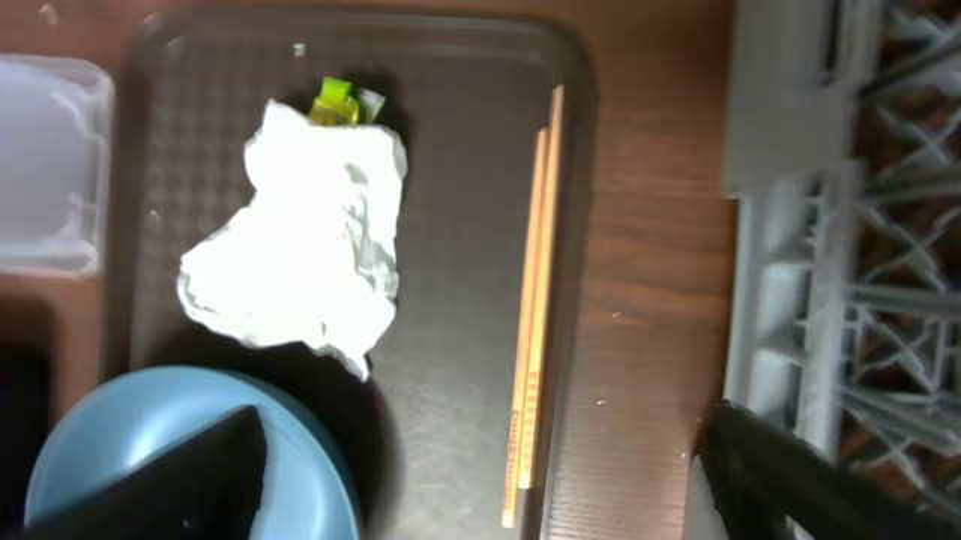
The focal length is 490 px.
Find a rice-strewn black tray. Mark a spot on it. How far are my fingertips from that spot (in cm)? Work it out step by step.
Where the fingertips would meet: at (474, 446), depth: about 9.5 cm
Rice-strewn black tray: at (466, 72), depth: about 29.6 cm
Forward = object depth - fingertip depth = 29.6 - 9.5 = 20.1 cm
Right of the fingertips: about -0.6 cm
Down from the fingertips: about -15.4 cm
Total distance = sqrt(forward^2 + right^2 + down^2) = sqrt(20.1^2 + (-0.6)^2 + (-15.4)^2) = 25.3 cm
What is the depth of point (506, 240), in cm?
29.6
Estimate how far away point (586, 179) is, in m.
0.291
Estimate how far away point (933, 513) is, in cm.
26.4
